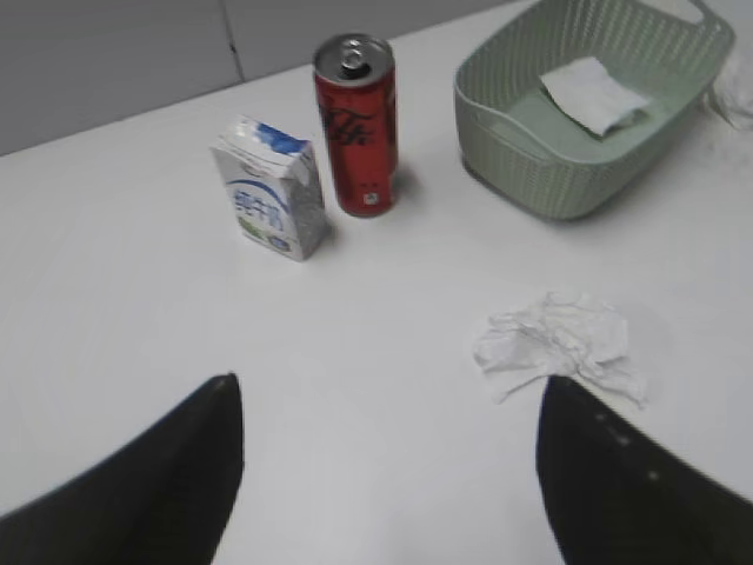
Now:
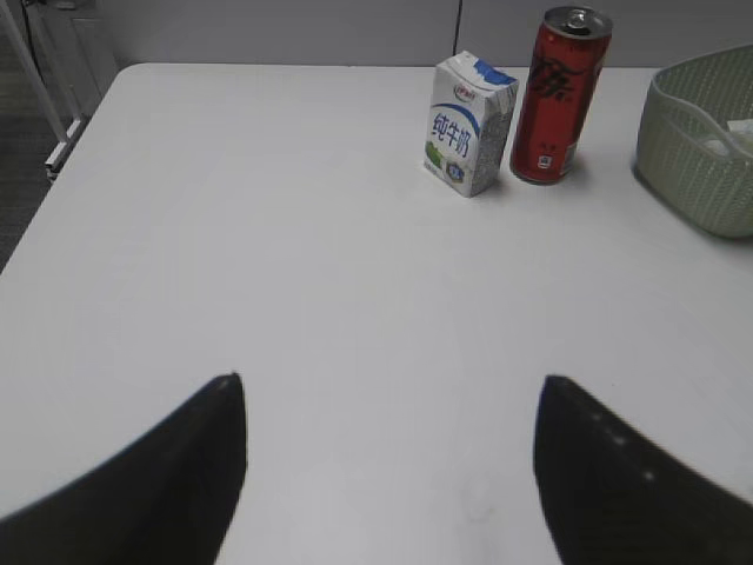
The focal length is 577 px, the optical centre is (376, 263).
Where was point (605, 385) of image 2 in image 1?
[498, 456]
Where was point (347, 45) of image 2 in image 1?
[106, 90]
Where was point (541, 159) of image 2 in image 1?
[367, 196]
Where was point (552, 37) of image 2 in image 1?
[330, 88]
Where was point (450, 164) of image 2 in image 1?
[269, 237]
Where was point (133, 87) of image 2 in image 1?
out of view
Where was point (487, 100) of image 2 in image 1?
[282, 179]
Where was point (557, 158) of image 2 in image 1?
[382, 192]
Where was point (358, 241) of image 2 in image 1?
[196, 368]
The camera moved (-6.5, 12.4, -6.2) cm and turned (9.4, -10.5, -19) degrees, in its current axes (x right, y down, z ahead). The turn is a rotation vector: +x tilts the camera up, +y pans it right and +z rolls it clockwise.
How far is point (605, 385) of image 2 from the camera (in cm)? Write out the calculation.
Match in image 1: (498, 456)
Lens distortion: small
With the camera's turn undone = (498, 456) rotated by (-9.4, 10.5, 19) degrees = (529, 633)
Parallax in y = 633 − 385 = 248 px
Pixels from centre = 633 − 263 = 370 px
Depth = (focal length × move down − pixels from centre × move ahead) ÷ parallax = (577 × 12.4 − 370 × (-6.2)) ÷ 248 = (7154.8 − (-2294)) ÷ 248 = 9448.8 ÷ 248 = 38.1 cm
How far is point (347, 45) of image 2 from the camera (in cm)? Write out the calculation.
Match in image 1: (106, 90)
Lens distortion: small
With the camera's turn undone = (106, 90) rotated by (-9.4, 10.5, 19) degrees = (281, 141)
Parallax in y = 141 − 45 = 96 px
Pixels from centre = 141 − 263 = -122 px
Depth = (focal length × move down − pixels from centre × move ahead) ÷ parallax = (577 × 12.4 − (-122) × (-6.2)) ÷ 96 = (7154.8 − 756.4) ÷ 96 = 6398.4 ÷ 96 = 66.6 cm
